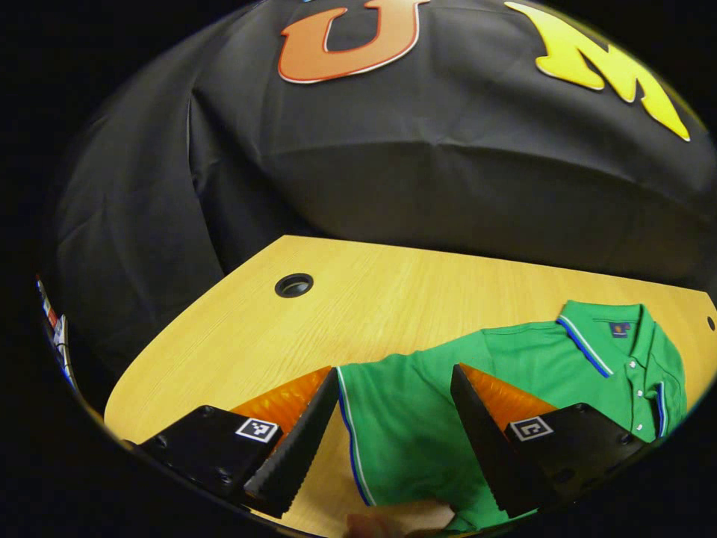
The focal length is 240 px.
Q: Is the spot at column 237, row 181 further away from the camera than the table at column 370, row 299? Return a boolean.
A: True
